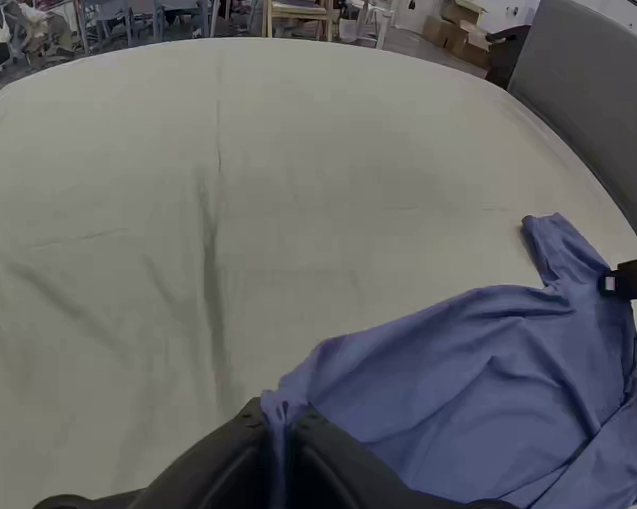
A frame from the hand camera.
Measured in 3D, the distance from point <41, 128> to point <498, 71> is 434.8 cm.
The estimated depth of point <498, 71> from the camera is 295.1 cm.
Point <254, 39> lies at a distance from point <108, 71> of about 45.9 cm.
When point <86, 461> and point <41, 128> are compared by distance to the camera, the closer is point <86, 461>.
Point <184, 406> has a depth from the camera of 18.6 cm.
As the crow flies, point <415, 413> to point <184, 406> is 16.2 cm.
Relative to the camera, point <415, 413> sits at a depth of 17.2 cm.
The camera sees point <108, 71> at a depth of 55.8 cm.
